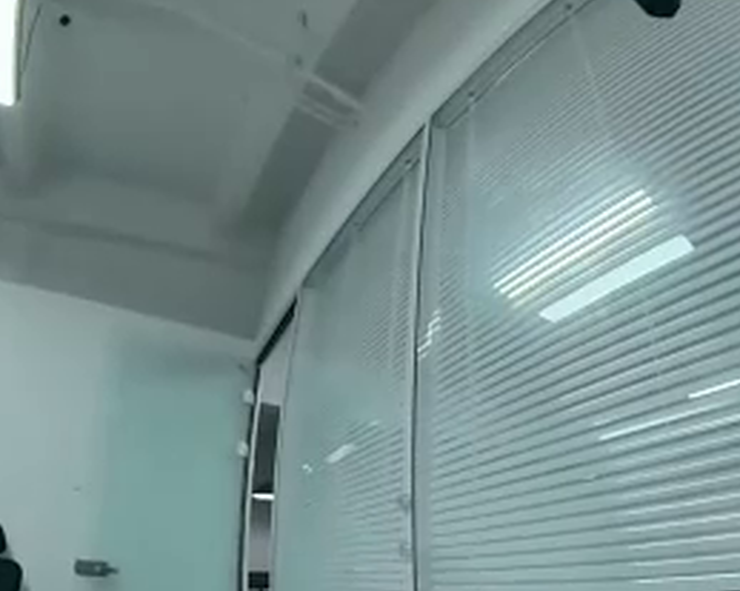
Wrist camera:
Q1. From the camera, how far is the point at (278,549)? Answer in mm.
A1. About 1578 mm.

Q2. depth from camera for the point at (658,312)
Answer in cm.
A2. About 50.8 cm.

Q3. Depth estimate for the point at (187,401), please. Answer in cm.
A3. About 282.1 cm.

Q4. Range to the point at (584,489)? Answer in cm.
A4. About 50.0 cm.

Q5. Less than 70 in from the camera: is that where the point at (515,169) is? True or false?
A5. True.

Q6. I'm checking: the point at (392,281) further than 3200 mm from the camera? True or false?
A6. False.

